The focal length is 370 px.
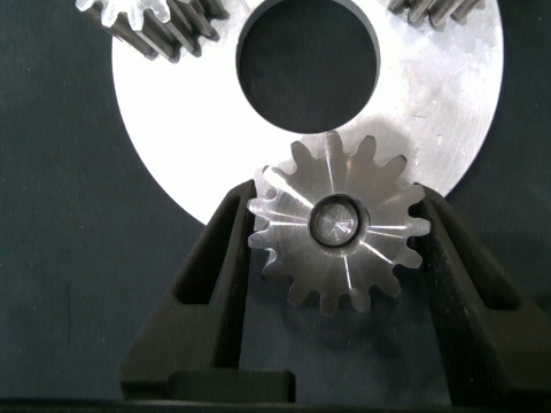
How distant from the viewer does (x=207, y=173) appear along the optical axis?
0.133 meters

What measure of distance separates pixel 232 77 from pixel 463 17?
81 mm

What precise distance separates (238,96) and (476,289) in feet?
0.311

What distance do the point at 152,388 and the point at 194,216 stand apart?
0.252 feet

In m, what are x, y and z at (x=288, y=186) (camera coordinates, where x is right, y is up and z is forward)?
(0.004, 0.005, 0.099)

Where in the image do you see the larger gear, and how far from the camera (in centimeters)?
[335, 224], 10.0 centimeters

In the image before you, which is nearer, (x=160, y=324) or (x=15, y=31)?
(x=160, y=324)

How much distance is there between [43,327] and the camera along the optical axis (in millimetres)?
147

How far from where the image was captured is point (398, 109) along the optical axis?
12.7cm

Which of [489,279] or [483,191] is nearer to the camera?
[489,279]

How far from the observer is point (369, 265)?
9.7 cm

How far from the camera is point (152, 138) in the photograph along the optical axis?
0.438ft

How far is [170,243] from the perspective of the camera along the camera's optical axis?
14.2 centimetres

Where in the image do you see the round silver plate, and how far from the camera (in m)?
(437, 103), 0.126 m

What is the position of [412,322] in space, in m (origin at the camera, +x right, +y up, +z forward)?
(0.053, -0.045, 0.140)

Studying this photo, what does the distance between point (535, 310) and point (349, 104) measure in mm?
89

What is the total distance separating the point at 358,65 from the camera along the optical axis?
0.133 metres

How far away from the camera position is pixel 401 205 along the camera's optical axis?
97 millimetres

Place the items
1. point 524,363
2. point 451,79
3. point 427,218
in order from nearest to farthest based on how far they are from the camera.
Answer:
point 524,363
point 427,218
point 451,79
